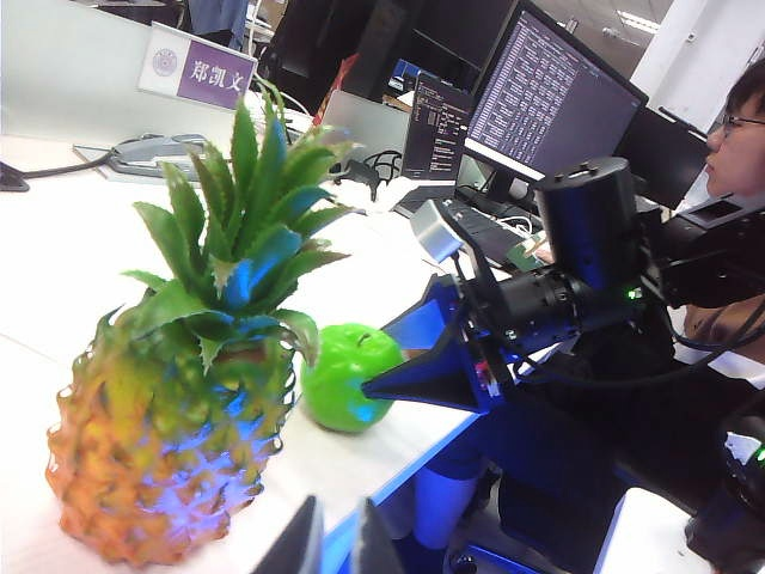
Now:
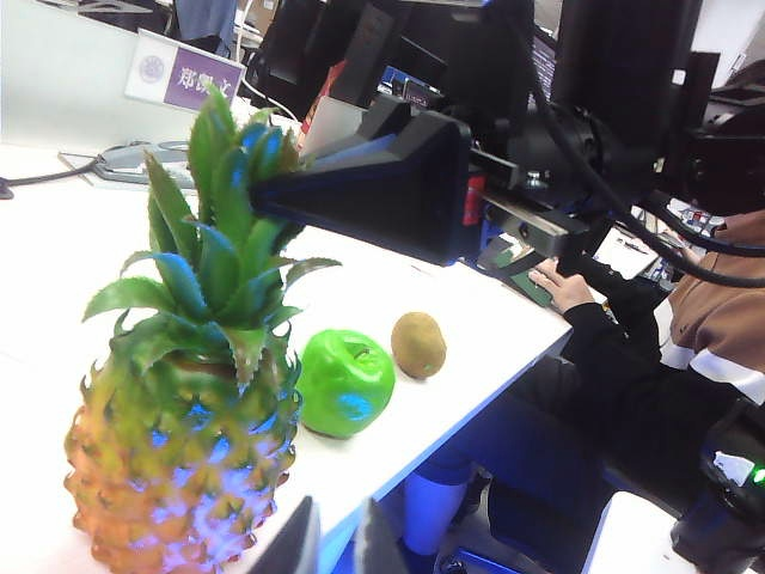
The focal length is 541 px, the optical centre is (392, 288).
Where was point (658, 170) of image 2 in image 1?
moved
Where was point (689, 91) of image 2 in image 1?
moved
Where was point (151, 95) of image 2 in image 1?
[164, 88]
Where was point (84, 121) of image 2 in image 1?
[98, 114]
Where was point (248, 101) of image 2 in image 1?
[259, 95]
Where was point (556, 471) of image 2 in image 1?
[567, 467]
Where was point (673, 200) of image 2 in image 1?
moved
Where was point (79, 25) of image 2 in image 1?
[93, 18]
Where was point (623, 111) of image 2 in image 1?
moved
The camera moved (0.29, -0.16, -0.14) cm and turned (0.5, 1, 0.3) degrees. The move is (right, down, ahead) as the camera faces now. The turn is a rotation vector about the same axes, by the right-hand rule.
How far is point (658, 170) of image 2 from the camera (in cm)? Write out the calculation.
Match in image 1: it moved, so can't triangulate
Depth by eye ≈ 26.6 cm
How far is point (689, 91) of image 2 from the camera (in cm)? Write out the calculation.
Match in image 1: it moved, so can't triangulate
Depth by eye ≈ 25.2 cm
